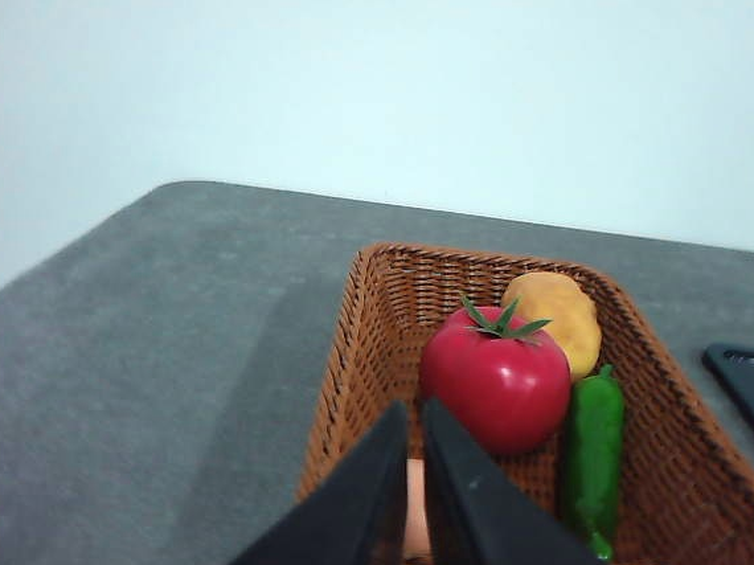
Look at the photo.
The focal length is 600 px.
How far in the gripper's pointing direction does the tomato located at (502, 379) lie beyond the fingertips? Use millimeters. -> 155 millimeters
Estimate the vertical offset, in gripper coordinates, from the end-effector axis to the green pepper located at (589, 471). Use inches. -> Down: 4.9 inches
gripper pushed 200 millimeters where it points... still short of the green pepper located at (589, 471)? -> No
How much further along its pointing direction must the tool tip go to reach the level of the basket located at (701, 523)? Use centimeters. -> 10.8 centimeters
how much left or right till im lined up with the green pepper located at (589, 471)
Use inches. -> Right: 3.3 inches
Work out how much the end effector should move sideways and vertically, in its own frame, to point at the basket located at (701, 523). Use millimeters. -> Right: 126 millimeters and down: 128 millimeters
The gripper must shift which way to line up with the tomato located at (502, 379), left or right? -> Right
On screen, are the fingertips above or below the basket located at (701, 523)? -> Above
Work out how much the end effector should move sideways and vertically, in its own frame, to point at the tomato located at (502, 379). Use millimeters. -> Right: 41 millimeters and down: 82 millimeters
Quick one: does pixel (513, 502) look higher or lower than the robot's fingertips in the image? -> Lower
